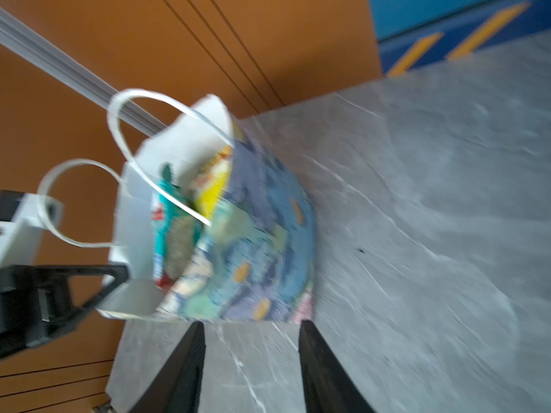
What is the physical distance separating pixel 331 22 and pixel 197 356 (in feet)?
1.43

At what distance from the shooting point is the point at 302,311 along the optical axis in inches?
13.21

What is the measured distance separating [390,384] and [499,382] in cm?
10.2

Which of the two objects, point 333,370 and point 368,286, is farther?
point 368,286

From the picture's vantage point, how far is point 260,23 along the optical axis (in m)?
0.37

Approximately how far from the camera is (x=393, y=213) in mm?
364

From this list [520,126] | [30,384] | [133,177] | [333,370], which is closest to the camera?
[333,370]

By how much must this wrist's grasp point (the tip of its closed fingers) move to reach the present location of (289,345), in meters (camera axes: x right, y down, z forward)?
(0.029, 0.158, 0.281)

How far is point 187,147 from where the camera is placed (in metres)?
0.28

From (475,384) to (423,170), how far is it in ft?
0.80

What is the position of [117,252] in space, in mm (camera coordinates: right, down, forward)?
(-173, 47, 236)

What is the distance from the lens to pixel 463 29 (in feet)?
1.16

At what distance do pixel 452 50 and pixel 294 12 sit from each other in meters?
0.25

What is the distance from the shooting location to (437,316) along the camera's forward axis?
1.001 feet

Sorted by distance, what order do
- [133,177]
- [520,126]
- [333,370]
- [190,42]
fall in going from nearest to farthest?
[333,370], [133,177], [520,126], [190,42]

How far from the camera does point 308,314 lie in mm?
349

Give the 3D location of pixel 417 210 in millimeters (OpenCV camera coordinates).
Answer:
(198, 4, 351)

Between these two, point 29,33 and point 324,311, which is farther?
point 29,33

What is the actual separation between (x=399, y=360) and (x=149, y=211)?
35.6cm

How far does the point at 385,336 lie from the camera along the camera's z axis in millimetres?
323

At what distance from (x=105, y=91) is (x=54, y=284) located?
554 mm

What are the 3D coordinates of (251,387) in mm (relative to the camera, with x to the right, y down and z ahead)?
(-41, 278, 385)

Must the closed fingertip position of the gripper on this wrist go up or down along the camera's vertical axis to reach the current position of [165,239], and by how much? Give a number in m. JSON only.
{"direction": "up", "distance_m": 0.020}

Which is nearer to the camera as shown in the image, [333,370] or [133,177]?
[333,370]

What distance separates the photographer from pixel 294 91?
0.50 metres

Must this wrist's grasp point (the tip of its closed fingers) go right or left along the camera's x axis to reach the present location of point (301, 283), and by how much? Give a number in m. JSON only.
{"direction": "right", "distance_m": 0.041}

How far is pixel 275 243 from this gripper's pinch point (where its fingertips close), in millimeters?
147
